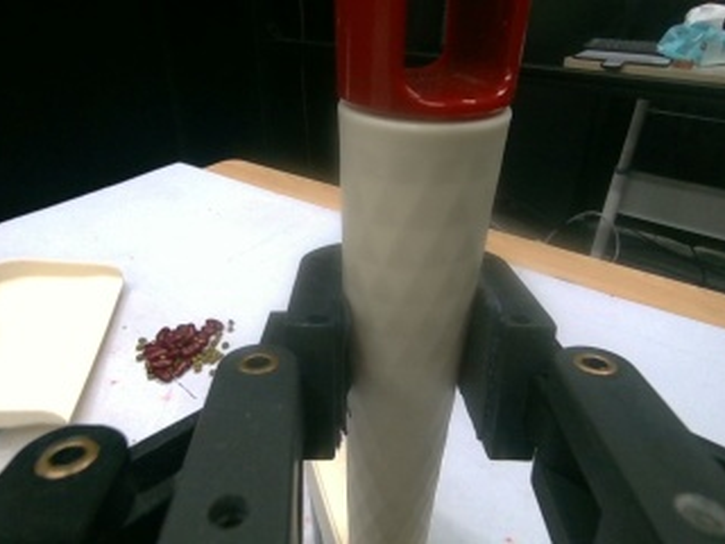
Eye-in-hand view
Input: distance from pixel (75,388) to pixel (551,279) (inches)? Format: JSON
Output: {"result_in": 15.4}
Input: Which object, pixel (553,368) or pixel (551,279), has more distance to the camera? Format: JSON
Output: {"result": "pixel (551,279)"}
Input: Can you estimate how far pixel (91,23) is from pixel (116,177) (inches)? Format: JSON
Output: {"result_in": 14.8}
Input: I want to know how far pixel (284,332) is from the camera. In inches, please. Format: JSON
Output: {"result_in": 3.1}
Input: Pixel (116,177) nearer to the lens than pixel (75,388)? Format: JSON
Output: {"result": false}
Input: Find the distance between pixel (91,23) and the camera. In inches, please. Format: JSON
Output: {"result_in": 45.2}
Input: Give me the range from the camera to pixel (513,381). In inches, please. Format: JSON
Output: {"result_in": 3.0}
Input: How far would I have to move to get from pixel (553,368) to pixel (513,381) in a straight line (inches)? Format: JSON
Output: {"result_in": 0.3}
